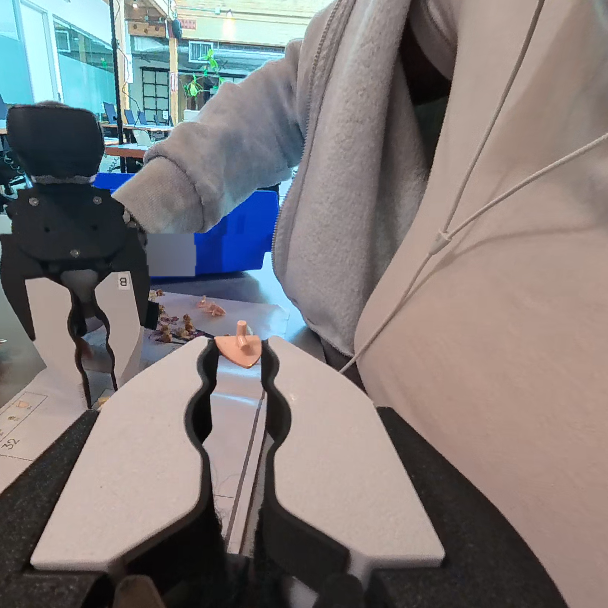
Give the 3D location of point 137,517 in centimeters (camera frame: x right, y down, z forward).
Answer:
(-2.9, 3.7, 6.1)

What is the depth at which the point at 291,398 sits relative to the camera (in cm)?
9.6

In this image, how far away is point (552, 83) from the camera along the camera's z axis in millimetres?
220

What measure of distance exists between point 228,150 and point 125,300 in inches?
7.36

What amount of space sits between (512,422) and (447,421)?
3.1 cm

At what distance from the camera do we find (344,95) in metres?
0.31

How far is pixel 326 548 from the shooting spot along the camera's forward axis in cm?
6.1

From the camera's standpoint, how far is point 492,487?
0.18 meters

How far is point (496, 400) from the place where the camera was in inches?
7.62

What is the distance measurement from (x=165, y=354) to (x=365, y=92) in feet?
0.79

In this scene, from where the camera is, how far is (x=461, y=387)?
0.21m

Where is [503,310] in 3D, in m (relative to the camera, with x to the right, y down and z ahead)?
(0.092, 0.006, 0.211)

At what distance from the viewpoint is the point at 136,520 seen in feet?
0.20

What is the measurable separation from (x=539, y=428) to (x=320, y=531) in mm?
146

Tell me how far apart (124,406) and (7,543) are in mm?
37

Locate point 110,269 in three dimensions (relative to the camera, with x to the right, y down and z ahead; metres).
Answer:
(-0.138, -0.023, 0.273)

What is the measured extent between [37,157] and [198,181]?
18.0cm

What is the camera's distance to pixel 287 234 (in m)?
0.38
